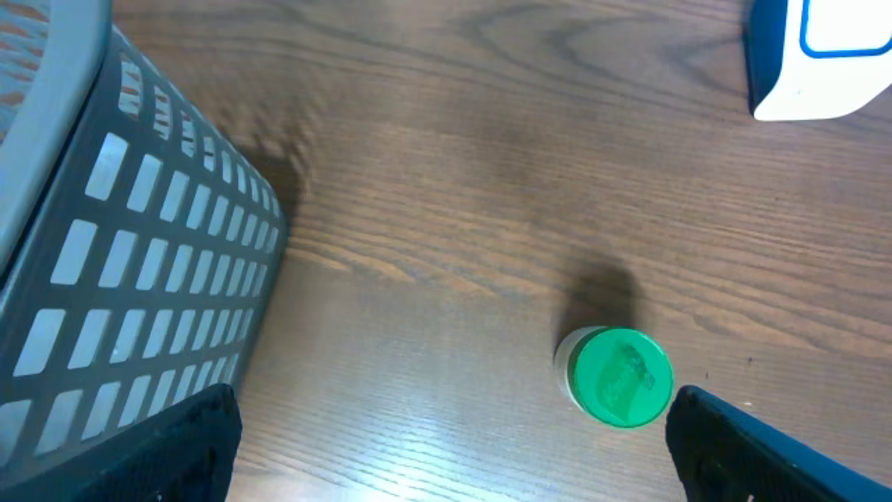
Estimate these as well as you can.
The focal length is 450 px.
Question: Find the left/right offset of the grey basket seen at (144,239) relative to the tips of the gripper. In cm, please. Answer in JSON. Count right as positive.
Answer: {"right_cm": -14.1}

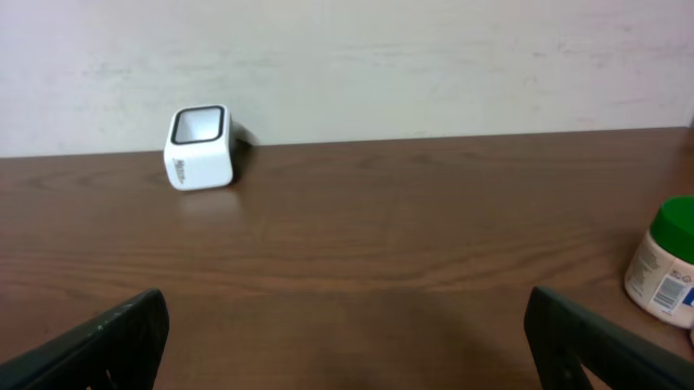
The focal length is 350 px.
Question: Find the left/right offset of the pale cylindrical container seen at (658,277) relative to the tips of the gripper. In cm, please. Answer in JSON. Use signs: + is right.
Answer: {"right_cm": 23.7}

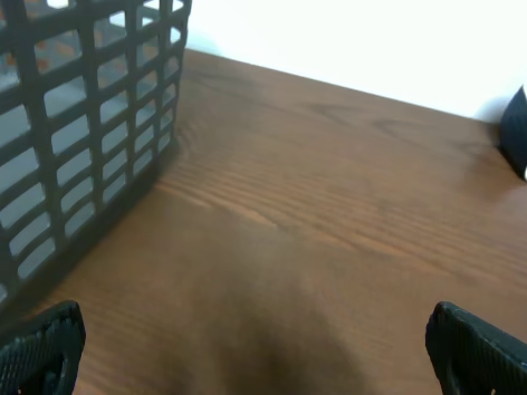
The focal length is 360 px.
Question: Find the left/right offset of the grey basket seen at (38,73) relative to the tips of the gripper. In cm, please. Answer in JSON. Positive means right.
Answer: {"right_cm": -9.1}

